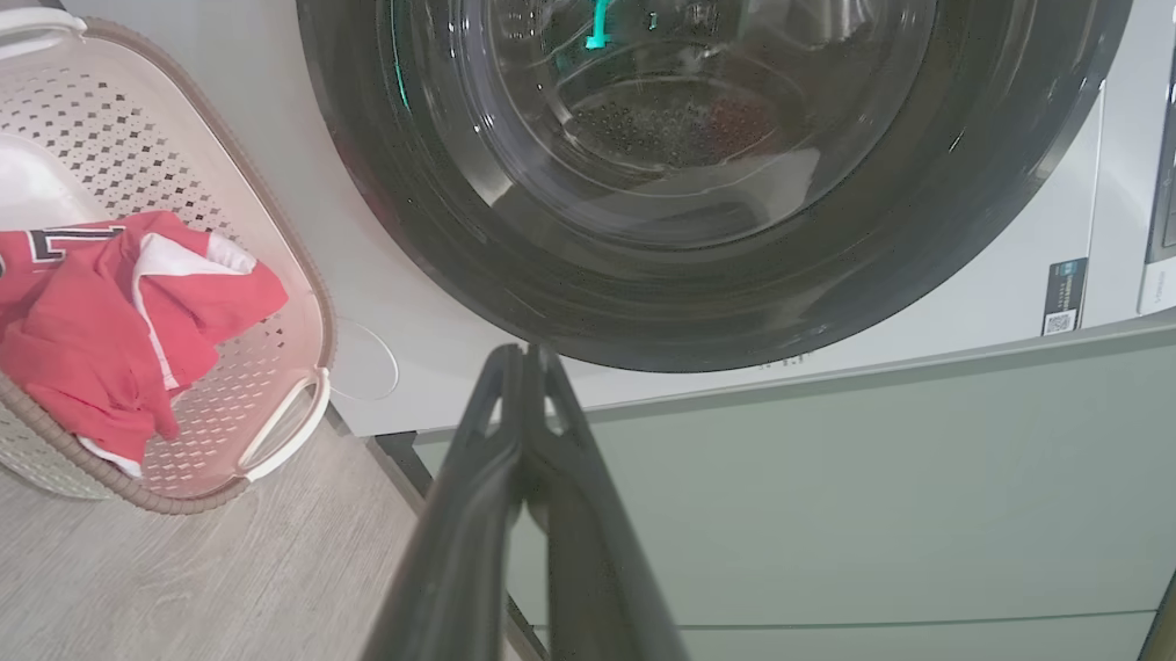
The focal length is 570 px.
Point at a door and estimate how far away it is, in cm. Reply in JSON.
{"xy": [1017, 124], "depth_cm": 33.7}
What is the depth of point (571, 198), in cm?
48.6
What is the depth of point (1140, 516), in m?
0.543
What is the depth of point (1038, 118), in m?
0.330
